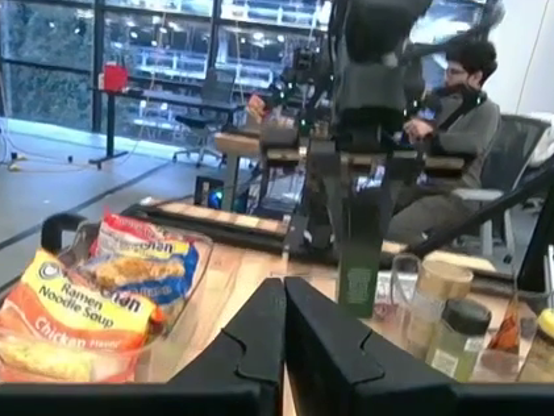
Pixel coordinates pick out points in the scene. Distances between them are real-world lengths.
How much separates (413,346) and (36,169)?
4139 millimetres

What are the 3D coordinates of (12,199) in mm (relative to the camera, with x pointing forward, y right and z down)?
(3054, -1982, -65)

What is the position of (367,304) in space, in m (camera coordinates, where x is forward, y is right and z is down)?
(0.350, 0.073, 0.079)

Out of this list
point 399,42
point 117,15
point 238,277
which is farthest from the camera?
point 117,15

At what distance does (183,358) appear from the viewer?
0.46 metres

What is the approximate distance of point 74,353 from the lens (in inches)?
12.75

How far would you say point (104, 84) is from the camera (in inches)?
158.67

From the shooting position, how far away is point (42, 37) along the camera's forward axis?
14.540ft

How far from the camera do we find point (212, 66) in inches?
170.62

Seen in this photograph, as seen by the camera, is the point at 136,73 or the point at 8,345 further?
the point at 136,73

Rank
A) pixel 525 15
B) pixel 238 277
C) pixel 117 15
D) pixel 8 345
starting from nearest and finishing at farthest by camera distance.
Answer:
pixel 8 345, pixel 238 277, pixel 525 15, pixel 117 15

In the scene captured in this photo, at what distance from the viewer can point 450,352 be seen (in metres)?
0.44

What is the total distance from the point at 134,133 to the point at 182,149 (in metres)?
0.55

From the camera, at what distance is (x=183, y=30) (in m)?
4.32

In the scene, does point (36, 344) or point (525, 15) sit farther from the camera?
point (525, 15)

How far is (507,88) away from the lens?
3.74 meters

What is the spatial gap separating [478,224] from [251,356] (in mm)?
734

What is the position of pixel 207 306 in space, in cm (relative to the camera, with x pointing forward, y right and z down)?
(57.4, -9.6, 13.4)

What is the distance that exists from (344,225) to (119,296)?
0.663 ft

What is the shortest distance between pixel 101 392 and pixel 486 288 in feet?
2.74

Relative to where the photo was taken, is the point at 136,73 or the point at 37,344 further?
the point at 136,73

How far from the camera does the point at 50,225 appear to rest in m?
0.69

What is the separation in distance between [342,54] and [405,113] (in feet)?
0.30
